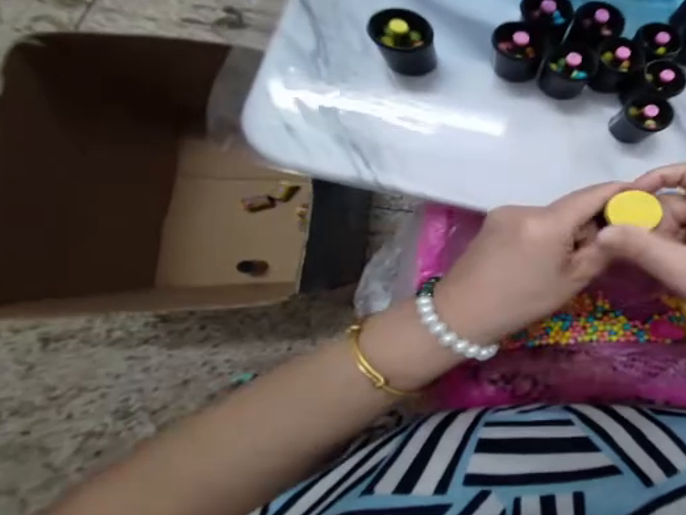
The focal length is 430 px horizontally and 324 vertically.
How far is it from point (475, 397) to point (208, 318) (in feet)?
2.76

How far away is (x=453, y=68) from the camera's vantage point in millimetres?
256

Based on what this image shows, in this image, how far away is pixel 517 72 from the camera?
0.794 feet

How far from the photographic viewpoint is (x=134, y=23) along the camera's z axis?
1.11m

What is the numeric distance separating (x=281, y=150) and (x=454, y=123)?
9.2 centimetres

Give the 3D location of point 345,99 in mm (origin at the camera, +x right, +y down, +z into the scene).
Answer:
(-6, -117, 272)

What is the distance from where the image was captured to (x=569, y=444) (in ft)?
0.72

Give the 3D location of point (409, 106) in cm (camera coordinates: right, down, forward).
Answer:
(2.7, -11.5, 26.3)

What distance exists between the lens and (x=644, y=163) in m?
0.23

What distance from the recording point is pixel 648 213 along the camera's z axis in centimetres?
19.1

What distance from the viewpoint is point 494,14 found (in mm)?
251

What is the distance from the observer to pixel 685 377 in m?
0.29

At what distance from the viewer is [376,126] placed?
0.27 m

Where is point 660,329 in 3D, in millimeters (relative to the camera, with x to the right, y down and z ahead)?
(266, 108, 353)
